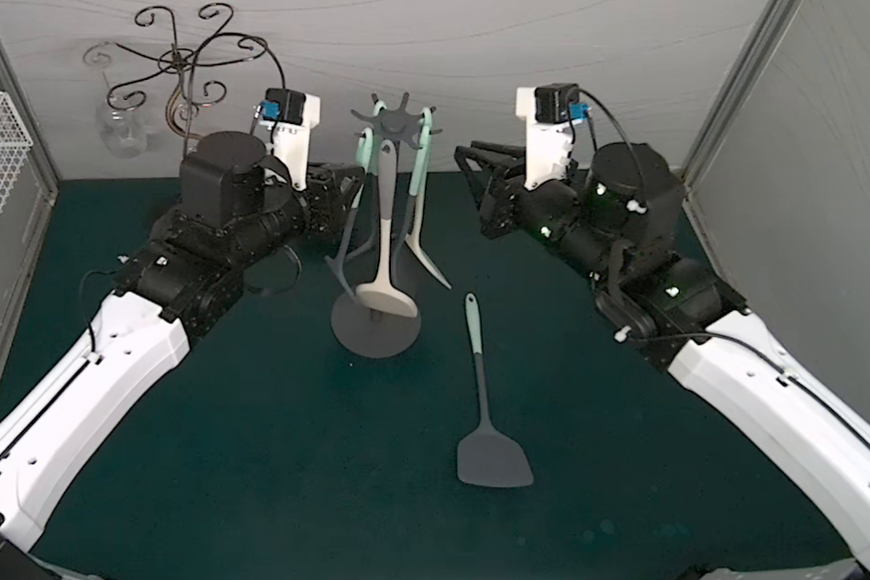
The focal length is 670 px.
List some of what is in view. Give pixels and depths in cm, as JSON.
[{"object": "grey spatula mint handle", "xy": [488, 458], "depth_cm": 88.6}]
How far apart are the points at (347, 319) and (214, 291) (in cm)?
52.2
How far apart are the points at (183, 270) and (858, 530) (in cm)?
50.0
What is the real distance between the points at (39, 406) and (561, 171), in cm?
46.4
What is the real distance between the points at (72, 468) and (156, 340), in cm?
10.2
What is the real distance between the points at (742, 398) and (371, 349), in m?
0.603
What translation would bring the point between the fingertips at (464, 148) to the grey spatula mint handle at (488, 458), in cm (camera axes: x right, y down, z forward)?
6.5, 38.3, 19.3
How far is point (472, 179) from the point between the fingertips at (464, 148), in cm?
4.2
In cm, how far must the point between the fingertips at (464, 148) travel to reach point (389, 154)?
8.0
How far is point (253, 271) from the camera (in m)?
0.605
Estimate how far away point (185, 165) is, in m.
0.535
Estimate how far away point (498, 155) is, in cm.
63.5
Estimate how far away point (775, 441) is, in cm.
47.3
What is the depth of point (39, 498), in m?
0.426
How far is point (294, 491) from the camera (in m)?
0.876
